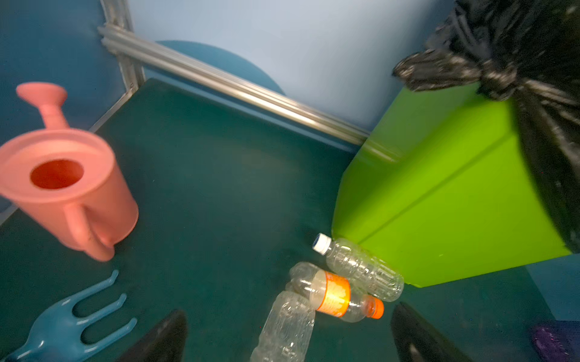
[request] what depth is the blue toy rake near (69, 329) at
Give it in inches. No need to be exact.
[reply] Approx. 9 in.
[request] What's the depth of the lime-green bin near (439, 194) in this frame, in inches? No need to be exact.
[reply] Approx. 10 in.
[request] Give me the range from the camera to point (372, 175). Give it in inches. No need to be exact.
[reply] Approx. 14 in.
